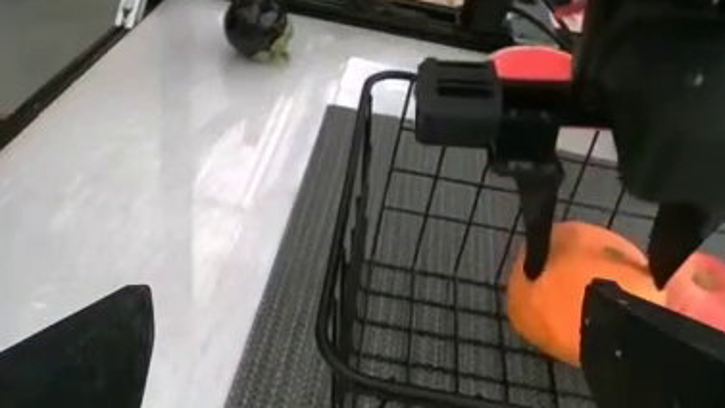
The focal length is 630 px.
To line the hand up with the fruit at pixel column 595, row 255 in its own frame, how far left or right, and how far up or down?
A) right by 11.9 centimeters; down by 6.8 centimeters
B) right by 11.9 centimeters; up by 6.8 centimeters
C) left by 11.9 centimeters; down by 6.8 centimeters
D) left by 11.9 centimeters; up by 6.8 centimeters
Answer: A
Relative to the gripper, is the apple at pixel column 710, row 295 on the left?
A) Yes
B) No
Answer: B
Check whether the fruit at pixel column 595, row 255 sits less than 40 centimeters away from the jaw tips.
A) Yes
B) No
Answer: A
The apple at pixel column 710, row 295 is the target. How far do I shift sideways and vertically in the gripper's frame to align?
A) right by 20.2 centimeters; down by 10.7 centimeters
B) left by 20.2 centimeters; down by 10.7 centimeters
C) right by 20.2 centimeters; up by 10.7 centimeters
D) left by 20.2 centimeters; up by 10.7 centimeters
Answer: A
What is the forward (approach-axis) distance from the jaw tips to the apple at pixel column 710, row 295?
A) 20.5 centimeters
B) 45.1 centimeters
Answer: A
